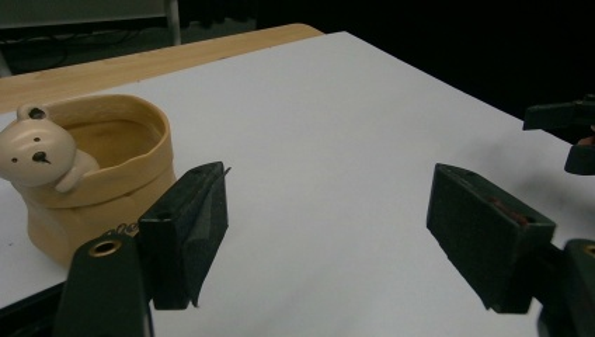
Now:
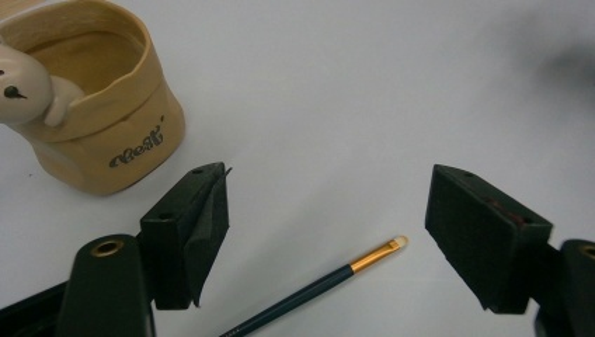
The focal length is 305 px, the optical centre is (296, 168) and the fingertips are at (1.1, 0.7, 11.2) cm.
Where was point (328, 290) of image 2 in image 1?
out of view
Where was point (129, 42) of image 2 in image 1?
[149, 131]
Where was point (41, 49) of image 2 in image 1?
[70, 129]
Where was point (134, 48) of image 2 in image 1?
[151, 136]
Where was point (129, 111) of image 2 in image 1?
[134, 188]
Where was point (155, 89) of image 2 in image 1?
[163, 171]
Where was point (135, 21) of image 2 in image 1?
[159, 115]
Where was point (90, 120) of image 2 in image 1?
[97, 190]
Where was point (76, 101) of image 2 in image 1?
[91, 172]
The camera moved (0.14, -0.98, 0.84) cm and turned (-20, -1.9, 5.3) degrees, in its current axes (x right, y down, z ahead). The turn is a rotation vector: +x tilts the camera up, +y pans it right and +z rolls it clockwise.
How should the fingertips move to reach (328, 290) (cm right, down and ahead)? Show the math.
Same point in image 1: out of view, so can't triangulate
Depth by eye: about 18.0 cm
Right of the camera = (x - centre x) * depth / focal length = (328 - 296) * 18.0 / 305 = 1.9 cm
Down from the camera = (y - centre y) * depth / focal length = (290 - 168) * 18.0 / 305 = 7.2 cm
From the fingertips = (right, down, depth) - fingertips = (1.9, 7.2, 18.0) - (1.1, 0.7, 11.2) = (0.8, 6.5, 6.8) cm
Would the fingertips close on that exact spot? no
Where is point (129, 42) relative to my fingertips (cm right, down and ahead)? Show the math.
Same point in image 1: (149, 131)
Lens distortion: small, but the point shifts too little to triangulate reliably
Depth by eye: about 17.2 cm
Right of the camera = (x - centre x) * depth / focal length = (129 - 296) * 17.2 / 305 = -9.4 cm
Down from the camera = (y - centre y) * depth / focal length = (42 - 168) * 17.2 / 305 = -7.1 cm
From the fingertips = (right, down, depth) - fingertips = (-9.4, -7.1, 17.2) - (1.1, 0.7, 11.2) = (-10.5, -7.8, 6.0) cm
Would the fingertips close on that exact spot? no
